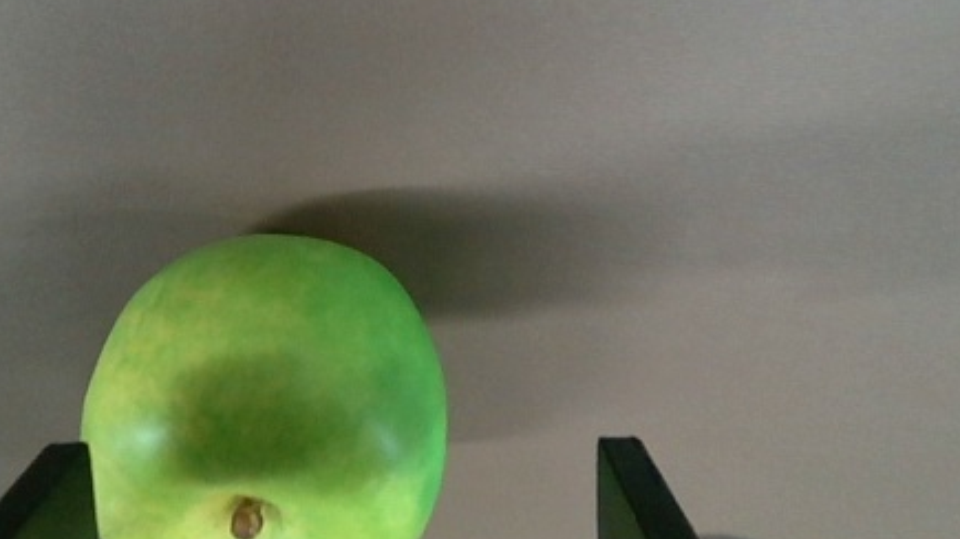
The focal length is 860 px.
### From fingertips to the apple located at column 265, row 416, what's the distance? I need it in inches.
0.7

